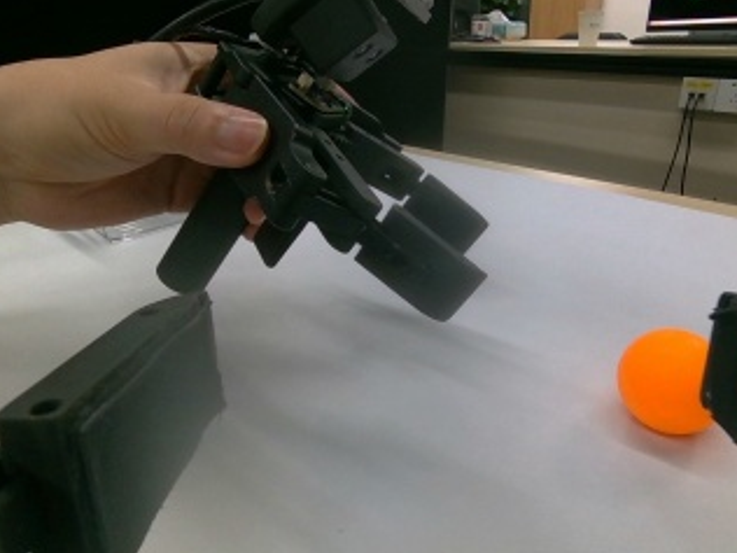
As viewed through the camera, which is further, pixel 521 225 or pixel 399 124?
pixel 399 124

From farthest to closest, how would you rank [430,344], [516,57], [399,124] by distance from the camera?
1. [516,57]
2. [399,124]
3. [430,344]

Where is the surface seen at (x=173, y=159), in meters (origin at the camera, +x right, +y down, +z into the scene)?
(-0.086, -0.052, 0.234)

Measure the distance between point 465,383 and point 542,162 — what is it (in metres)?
1.612

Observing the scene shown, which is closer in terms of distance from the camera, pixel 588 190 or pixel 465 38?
pixel 588 190

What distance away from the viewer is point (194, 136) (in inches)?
6.73

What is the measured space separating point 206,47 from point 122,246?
229 millimetres

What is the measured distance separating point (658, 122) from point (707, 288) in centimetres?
132.7

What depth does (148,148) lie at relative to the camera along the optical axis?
186mm

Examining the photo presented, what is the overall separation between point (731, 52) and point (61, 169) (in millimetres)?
1461

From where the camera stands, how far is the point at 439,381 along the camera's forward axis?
227 millimetres

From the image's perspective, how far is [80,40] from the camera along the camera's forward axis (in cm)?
69.2

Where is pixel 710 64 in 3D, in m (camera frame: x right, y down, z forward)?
(0.881, -0.548, 1.225)

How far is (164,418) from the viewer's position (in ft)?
0.247

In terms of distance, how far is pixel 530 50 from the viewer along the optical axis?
152.7 centimetres

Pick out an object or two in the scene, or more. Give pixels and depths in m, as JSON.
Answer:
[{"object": "ball", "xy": [668, 381], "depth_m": 0.172}]

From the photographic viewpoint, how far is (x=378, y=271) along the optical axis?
16.9cm

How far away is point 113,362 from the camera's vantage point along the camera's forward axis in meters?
0.069
